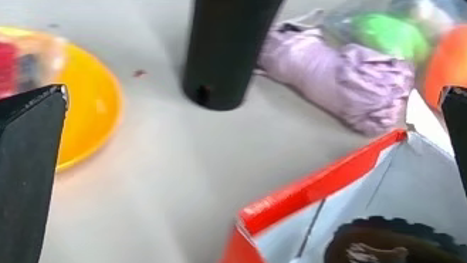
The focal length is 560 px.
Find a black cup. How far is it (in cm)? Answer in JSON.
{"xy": [215, 80], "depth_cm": 45.5}
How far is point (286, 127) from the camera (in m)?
0.47
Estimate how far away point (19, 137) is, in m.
0.08
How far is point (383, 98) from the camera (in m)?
0.46
